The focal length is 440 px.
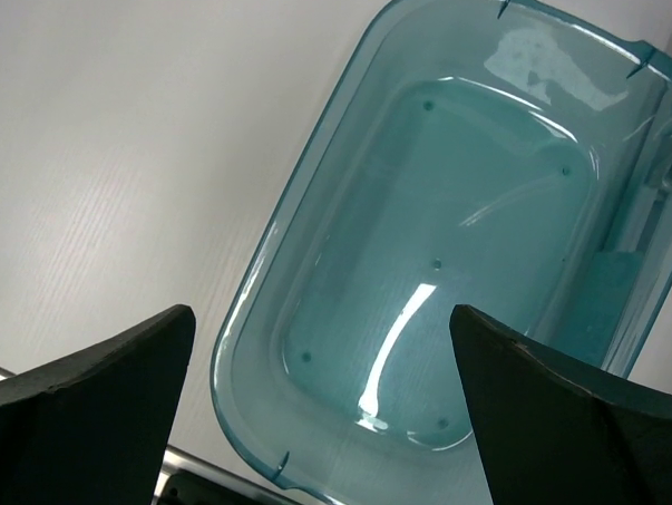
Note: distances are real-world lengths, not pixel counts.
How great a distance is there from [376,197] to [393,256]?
52 mm

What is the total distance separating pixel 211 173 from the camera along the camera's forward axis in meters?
0.37

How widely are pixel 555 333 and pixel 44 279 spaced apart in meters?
0.43

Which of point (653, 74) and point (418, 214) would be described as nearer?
point (653, 74)

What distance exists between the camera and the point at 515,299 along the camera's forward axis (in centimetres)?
36.6

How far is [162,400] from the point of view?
0.12 m

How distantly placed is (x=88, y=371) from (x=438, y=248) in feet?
1.03

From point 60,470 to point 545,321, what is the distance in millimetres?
365

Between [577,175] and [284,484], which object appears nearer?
[284,484]

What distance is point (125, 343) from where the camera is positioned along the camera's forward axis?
104mm

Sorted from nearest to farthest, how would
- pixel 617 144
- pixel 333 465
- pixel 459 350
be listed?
pixel 459 350 < pixel 333 465 < pixel 617 144

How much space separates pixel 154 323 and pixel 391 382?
27.9cm

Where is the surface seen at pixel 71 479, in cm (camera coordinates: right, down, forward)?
(-4.9, 4.2, 7.9)

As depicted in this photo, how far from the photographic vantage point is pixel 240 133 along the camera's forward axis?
1.210ft

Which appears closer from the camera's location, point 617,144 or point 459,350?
point 459,350

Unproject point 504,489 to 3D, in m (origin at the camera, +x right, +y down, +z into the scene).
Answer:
(0.041, 0.058, 0.107)

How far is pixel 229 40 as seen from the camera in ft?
1.21

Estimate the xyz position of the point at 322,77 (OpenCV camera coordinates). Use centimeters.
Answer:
(-1.1, -14.8, 37.0)

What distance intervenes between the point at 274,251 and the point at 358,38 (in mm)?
207

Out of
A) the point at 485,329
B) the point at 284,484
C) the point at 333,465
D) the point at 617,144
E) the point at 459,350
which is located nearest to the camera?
the point at 485,329

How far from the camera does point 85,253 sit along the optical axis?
36.6 centimetres

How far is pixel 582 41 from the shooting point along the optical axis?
294 mm

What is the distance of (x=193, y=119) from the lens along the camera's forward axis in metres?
0.37
